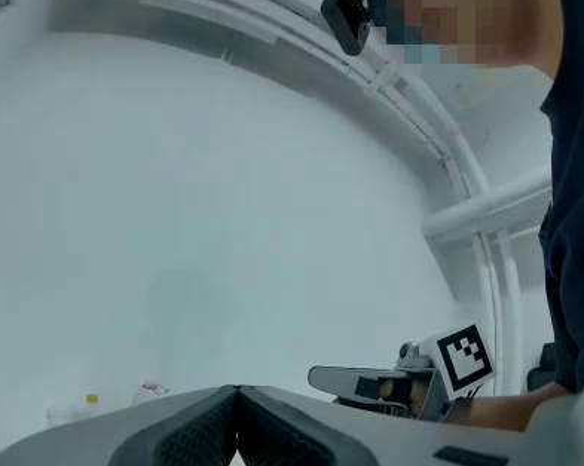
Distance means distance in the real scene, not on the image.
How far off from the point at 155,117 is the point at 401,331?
5.136 feet

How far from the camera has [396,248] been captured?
1383mm

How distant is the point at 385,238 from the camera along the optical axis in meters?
1.35

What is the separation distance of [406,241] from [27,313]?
74.13 inches

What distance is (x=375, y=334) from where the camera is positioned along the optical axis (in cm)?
99.3

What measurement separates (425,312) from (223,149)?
1.50m

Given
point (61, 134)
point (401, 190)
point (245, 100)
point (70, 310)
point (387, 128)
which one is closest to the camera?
point (70, 310)

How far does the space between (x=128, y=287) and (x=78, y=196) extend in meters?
0.35

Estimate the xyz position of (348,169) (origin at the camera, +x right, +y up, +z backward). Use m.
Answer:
(0.346, 0.384, -1.404)

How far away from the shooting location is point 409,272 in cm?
138.8

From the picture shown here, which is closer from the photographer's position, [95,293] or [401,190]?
[95,293]

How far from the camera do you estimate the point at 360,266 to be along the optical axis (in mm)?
1103

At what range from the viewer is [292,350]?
709 mm

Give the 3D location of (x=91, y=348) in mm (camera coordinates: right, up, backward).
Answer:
(-498, -280, -368)

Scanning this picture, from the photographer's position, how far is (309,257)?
0.93 meters

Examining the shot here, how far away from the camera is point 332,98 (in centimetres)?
177.8

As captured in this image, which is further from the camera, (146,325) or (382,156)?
(382,156)

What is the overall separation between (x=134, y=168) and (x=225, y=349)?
0.68 m

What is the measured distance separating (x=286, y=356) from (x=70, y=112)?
1254 mm

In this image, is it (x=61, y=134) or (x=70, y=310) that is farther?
(x=61, y=134)

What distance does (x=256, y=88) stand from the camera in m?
1.26

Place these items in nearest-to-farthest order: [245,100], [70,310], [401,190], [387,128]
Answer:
[70,310]
[245,100]
[401,190]
[387,128]

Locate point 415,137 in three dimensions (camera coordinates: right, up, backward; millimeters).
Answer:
(1165, 907, -2056)
